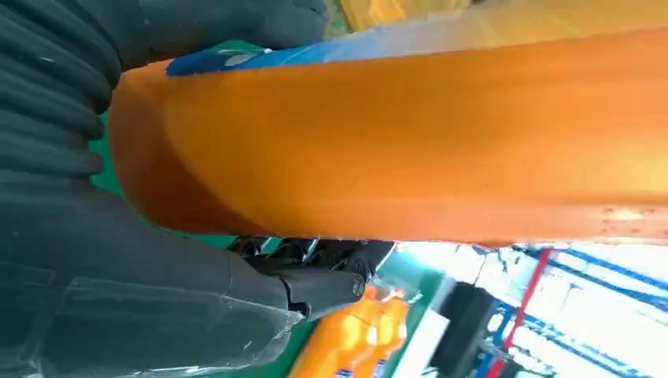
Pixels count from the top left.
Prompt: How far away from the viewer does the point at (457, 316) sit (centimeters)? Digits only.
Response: 98.3

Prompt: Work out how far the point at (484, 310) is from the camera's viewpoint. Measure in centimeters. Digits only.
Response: 97.7

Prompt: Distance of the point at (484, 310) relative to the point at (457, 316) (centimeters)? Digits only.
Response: 8.0

